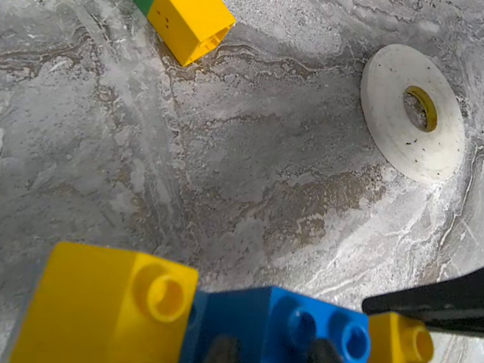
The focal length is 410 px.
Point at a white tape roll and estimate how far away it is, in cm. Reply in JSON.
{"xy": [427, 152], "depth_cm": 34.9}
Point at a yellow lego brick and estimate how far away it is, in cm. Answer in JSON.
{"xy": [97, 348], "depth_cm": 8.8}
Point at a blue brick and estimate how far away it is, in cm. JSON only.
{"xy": [276, 320], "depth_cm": 9.6}
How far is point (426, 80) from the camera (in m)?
0.38
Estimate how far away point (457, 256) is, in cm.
34.1
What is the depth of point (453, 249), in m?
0.34
